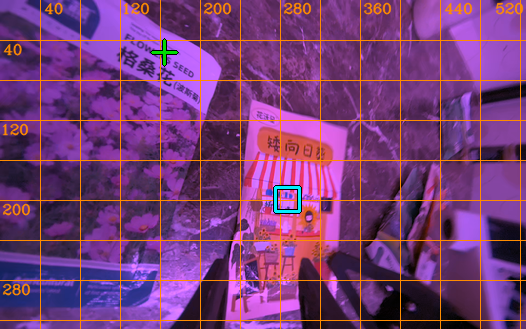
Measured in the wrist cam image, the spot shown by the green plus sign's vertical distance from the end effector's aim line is 0.095 m up.
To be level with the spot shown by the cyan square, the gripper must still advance 0.083 m.
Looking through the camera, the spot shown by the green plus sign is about 0.122 m away.
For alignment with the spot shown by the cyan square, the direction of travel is right.
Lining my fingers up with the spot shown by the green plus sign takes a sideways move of 0.064 m to the left.
